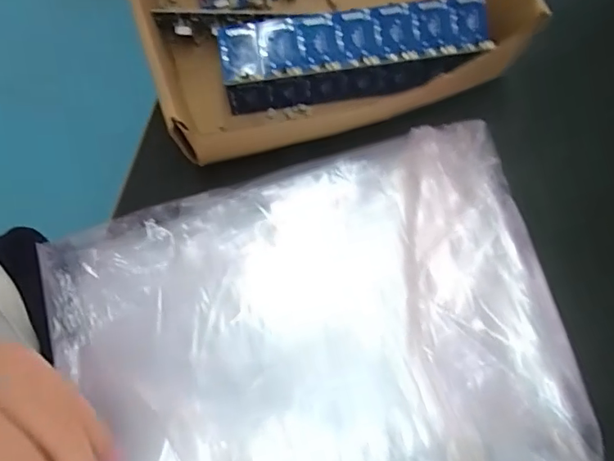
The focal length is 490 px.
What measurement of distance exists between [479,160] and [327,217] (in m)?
0.088

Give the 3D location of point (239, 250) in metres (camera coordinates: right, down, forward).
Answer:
(-0.037, 0.011, 0.270)

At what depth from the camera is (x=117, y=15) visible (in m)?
1.145

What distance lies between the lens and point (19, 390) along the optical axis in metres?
0.196

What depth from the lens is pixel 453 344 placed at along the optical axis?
0.820ft

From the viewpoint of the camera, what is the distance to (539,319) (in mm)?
252

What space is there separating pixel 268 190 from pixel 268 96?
0.053 meters

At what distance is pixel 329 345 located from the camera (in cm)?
26.1

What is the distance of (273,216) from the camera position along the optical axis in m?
0.273

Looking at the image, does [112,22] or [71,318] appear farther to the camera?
[112,22]

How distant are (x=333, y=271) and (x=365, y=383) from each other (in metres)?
0.059

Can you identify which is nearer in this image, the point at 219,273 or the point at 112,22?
the point at 219,273

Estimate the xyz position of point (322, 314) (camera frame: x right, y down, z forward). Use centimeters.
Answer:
(0.8, 4.4, 26.3)

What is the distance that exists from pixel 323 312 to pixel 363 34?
6.01 inches

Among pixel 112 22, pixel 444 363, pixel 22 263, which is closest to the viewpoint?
pixel 444 363

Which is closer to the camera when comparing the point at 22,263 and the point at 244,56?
the point at 244,56

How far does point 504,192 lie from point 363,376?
0.125 meters

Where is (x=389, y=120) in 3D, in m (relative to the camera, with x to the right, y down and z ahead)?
(0.047, -0.062, 0.281)

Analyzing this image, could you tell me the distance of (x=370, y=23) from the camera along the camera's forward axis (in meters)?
0.269

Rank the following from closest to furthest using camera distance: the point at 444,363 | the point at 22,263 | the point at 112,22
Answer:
the point at 444,363 → the point at 22,263 → the point at 112,22

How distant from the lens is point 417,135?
267 millimetres

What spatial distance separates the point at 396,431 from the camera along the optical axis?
0.252 m

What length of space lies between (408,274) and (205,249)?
0.359 ft
